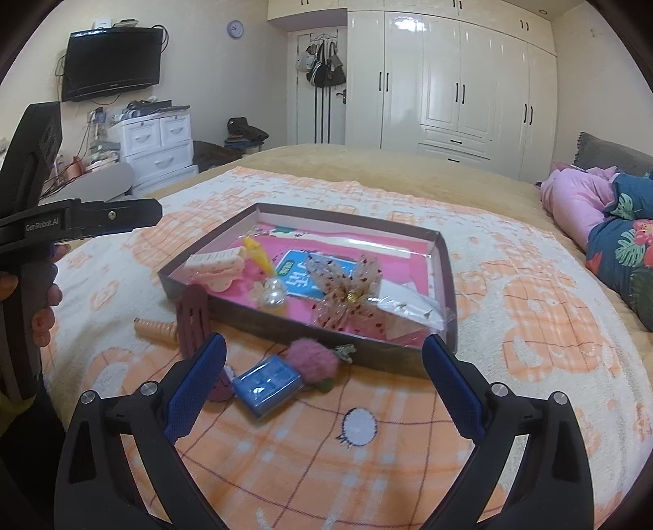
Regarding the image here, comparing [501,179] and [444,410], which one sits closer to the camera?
[444,410]

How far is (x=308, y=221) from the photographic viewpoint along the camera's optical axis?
15.66 inches

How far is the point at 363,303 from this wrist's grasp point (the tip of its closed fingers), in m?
0.106

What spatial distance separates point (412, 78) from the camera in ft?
6.191

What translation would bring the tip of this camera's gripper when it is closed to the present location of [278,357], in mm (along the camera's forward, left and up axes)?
(48, 35, -30)

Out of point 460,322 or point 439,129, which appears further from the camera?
point 439,129

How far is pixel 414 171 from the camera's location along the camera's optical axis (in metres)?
0.930

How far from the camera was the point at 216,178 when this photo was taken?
0.707m

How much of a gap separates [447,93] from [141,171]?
2716mm

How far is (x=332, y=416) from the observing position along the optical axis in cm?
15.8

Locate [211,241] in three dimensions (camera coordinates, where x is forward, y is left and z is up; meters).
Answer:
(0.320, 0.155, 0.036)

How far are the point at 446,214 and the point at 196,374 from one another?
54.4cm

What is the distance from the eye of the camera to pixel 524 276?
30.2 cm

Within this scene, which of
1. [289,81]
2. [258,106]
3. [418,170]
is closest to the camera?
[418,170]

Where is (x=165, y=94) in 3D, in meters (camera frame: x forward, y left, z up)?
(1.290, 1.231, 1.344)

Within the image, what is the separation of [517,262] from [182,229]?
1.961ft

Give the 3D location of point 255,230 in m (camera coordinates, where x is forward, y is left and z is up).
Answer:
(0.403, 0.113, 0.063)

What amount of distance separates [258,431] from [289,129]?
3666mm

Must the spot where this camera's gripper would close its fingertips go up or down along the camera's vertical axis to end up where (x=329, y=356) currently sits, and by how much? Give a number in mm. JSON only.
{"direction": "down", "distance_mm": 28}

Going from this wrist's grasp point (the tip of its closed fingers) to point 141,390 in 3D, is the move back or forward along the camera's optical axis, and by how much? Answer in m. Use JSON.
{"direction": "back", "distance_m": 0.070}

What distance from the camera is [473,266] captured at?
12.71 inches

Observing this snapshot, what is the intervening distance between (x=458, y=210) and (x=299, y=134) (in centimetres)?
320.0

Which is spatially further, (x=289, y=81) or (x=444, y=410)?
(x=289, y=81)

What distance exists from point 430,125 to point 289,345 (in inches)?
105.74

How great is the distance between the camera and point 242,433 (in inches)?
5.48

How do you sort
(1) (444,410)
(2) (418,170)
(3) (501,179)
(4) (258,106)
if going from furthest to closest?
1. (4) (258,106)
2. (3) (501,179)
3. (2) (418,170)
4. (1) (444,410)

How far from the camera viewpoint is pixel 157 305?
9.48 inches
